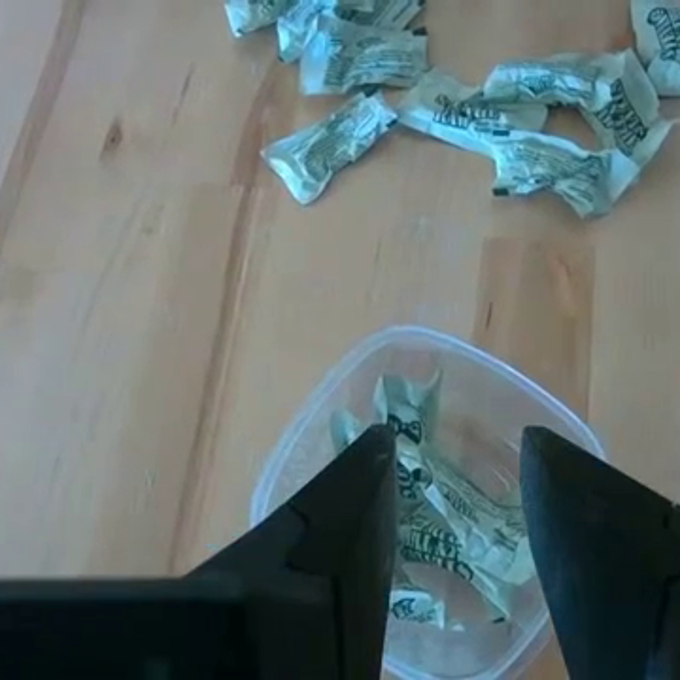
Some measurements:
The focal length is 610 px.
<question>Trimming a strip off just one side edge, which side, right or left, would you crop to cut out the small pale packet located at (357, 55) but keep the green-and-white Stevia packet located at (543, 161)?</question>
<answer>left</answer>
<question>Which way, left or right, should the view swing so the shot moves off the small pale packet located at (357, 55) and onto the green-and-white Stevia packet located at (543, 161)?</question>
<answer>right</answer>
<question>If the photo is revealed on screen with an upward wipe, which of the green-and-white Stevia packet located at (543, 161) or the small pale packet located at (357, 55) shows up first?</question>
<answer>the green-and-white Stevia packet</answer>
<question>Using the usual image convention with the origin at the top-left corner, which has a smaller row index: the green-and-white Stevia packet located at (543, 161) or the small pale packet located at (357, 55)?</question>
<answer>the small pale packet</answer>
